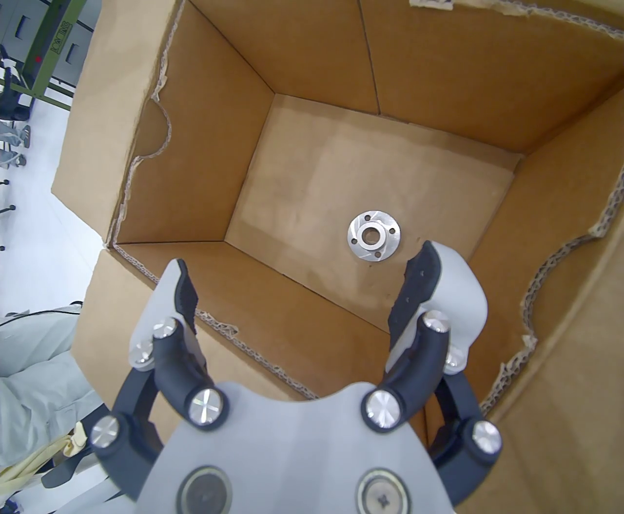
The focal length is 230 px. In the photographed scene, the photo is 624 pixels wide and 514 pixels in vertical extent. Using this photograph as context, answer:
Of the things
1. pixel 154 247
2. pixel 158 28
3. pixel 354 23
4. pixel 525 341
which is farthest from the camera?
pixel 154 247

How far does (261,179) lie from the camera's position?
1.042 ft

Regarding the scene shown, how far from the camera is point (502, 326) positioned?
121 millimetres

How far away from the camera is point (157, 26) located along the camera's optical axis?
0.171 m

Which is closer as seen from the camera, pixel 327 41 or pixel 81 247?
pixel 327 41

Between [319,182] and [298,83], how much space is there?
110 millimetres

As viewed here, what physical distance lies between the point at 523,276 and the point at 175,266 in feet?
0.612

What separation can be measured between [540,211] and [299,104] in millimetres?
269

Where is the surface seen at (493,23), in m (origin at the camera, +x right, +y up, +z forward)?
(0.096, 0.112, 0.099)

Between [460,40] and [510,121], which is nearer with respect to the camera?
[460,40]

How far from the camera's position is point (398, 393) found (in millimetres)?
61

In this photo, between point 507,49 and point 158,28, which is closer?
point 507,49

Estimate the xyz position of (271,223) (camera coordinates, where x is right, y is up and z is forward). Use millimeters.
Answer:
(-42, 32, 315)

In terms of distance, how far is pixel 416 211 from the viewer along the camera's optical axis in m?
0.245

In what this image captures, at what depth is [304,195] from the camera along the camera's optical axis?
0.293 meters

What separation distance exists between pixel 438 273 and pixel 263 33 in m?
0.228

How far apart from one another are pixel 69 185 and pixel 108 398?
0.215m

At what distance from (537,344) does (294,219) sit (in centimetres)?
25.1

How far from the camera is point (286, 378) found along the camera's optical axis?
149 mm

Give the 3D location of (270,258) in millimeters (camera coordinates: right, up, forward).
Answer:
(-44, -14, 318)

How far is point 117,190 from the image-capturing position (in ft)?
0.659

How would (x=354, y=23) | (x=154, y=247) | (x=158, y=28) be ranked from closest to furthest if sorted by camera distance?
(x=354, y=23)
(x=158, y=28)
(x=154, y=247)

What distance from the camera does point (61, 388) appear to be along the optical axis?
2.065 ft
